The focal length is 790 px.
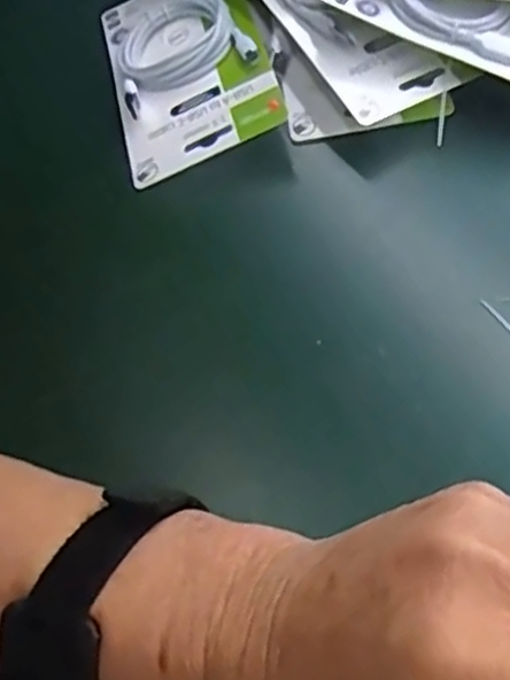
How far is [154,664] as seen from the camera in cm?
23.5

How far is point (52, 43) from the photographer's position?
2.799 ft

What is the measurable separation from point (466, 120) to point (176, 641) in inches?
13.14

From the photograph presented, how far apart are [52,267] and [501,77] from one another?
45.4 centimetres

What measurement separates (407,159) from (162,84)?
16.0 centimetres

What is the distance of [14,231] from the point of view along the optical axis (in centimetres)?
70.3

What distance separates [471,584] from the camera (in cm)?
18.1

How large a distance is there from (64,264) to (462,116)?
415 millimetres

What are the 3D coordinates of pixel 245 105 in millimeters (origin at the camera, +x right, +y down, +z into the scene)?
(-5, -140, 460)

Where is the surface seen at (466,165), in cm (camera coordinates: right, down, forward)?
(12.8, -10.6, 45.9)

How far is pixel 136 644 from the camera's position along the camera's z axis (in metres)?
0.237

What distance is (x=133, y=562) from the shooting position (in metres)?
0.253

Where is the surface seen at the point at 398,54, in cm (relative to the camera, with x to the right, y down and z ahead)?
(8.3, -16.8, 44.2)

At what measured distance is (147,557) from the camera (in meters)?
0.252

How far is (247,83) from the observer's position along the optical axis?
0.463 meters

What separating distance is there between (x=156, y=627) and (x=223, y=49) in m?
0.356

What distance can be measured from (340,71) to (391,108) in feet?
0.125

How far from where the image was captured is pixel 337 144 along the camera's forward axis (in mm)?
460
